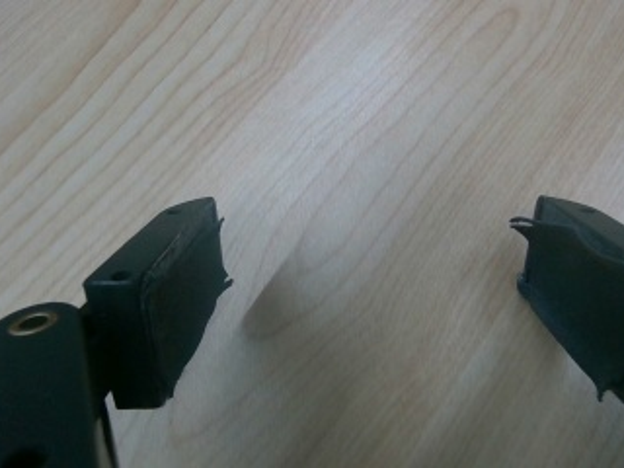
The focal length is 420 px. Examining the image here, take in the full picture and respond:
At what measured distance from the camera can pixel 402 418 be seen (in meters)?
0.10

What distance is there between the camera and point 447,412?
94mm

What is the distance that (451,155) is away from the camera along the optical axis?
115mm

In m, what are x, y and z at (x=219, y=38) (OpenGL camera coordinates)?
(-0.032, 0.068, -0.149)

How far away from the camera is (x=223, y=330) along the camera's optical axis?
112mm

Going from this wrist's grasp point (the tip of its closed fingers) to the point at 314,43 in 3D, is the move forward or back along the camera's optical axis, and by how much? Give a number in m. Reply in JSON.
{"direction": "forward", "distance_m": 0.027}

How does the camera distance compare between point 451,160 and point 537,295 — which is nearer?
point 537,295

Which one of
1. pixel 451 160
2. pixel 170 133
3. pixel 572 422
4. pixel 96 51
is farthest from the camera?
pixel 96 51

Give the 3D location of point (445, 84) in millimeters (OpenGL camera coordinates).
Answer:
(40, 45, -124)

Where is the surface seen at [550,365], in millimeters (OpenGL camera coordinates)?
(55, -30, -92)

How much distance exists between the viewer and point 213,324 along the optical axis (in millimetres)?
113

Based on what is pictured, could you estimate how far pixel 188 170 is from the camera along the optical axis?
0.13 metres

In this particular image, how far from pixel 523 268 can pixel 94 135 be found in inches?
5.42

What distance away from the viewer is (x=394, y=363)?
100 millimetres

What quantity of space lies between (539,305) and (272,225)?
71mm

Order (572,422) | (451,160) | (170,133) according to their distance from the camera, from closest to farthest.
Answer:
1. (572,422)
2. (451,160)
3. (170,133)

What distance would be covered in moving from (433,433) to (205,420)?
0.179 feet

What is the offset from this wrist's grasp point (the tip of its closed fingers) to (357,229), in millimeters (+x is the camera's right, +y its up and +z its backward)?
(-6, 9, -1)

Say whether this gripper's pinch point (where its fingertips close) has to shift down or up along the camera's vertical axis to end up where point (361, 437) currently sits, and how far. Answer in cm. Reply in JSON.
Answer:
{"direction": "down", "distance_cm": 3.9}

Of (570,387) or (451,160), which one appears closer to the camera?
(570,387)

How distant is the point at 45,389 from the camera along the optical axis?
0.06 metres

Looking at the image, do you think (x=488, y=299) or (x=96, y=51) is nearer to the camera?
(x=488, y=299)

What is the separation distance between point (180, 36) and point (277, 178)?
0.07 metres

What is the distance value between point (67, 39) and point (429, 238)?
0.502 feet

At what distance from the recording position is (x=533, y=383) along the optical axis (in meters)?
0.09

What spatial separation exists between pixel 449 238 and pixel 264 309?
5.1 cm

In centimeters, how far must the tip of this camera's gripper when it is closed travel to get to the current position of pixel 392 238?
0.7
